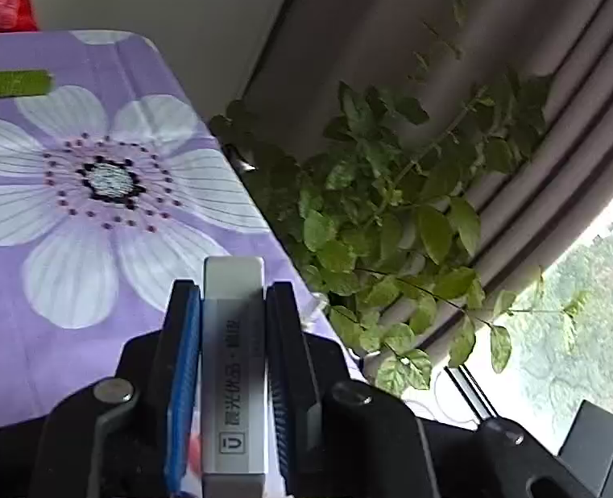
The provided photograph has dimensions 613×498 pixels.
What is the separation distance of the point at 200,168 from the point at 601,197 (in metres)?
0.525

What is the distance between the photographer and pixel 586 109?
1.847 feet

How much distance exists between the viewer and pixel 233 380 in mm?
114

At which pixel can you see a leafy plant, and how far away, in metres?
[397,201], 0.615 metres

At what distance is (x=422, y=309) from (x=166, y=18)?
0.595 metres

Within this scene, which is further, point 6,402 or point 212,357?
point 6,402

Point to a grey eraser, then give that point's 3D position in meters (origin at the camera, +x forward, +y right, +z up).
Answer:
[234,377], at (0.115, -0.016, -0.031)

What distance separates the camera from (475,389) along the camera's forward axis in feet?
3.747

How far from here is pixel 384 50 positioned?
0.763 m

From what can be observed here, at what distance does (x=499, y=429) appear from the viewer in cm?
8.0

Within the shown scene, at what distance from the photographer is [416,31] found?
2.333 feet

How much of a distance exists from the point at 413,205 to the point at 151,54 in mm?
391

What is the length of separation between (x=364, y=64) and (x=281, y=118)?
253mm

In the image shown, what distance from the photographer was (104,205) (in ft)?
1.085

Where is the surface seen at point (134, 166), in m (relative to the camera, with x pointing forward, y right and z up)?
(0.365, -0.133, 0.063)

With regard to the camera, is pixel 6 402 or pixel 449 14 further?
pixel 449 14

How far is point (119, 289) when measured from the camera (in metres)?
0.298

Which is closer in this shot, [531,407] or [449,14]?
[449,14]

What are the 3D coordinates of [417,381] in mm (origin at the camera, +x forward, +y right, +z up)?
(583, 138, -164)
